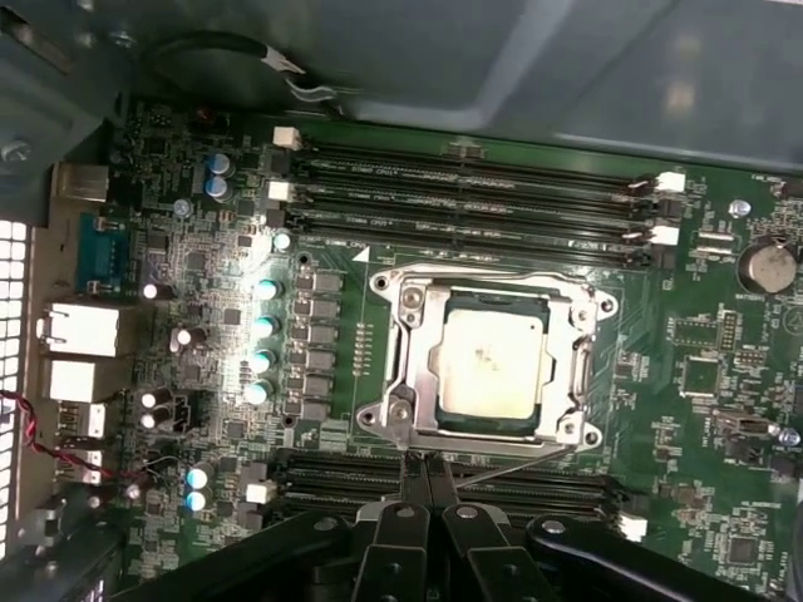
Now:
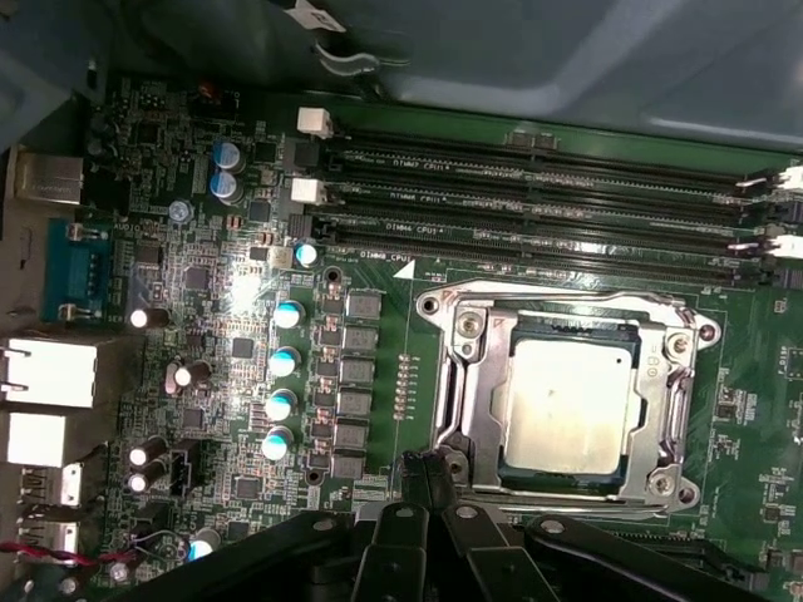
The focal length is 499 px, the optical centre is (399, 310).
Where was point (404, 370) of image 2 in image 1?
[361, 335]
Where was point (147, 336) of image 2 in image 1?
[156, 307]
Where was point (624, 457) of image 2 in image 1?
[538, 405]
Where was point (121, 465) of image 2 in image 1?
[134, 410]
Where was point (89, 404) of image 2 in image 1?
[113, 354]
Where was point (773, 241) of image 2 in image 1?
[652, 231]
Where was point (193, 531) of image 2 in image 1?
[192, 463]
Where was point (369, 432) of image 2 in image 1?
[333, 384]
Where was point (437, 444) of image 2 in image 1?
[387, 394]
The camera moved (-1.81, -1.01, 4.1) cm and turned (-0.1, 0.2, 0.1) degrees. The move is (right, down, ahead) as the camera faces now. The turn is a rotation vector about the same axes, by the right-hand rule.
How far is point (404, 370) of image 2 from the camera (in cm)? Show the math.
In image 1: (361, 335)
Lens distortion: small
Corrected for the turn = (361, 335) rotated by (0.1, -0.2, -0.1) degrees = (359, 334)
Shift in x = 359 - 404 = -45 px
Pixels from centre = 359 - 399 = -40 px
Depth = (focal length * move right - pixels from centre * move ahead) / shift = (499 * (-1.81) - (-40) * 4.1) / (-45) = (-903.19 - (-164)) / (-45) = -739.19 / (-45) = 16.4 cm
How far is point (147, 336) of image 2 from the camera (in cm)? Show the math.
In image 1: (156, 307)
Lens distortion: small
Corrected for the turn = (156, 307) rotated by (0.1, -0.2, -0.1) degrees = (154, 307)
Shift in y = 307 - 336 = -29 px
Pixels from centre = 307 - 310 = -3 px
Depth = (focal length * move down - pixels from centre * move ahead) / shift = (499 * (-1.01) - (-3) * 4.1) / (-29) = (-503.99 - (-12.3)) / (-29) = -491.69 / (-29) = 17.0 cm
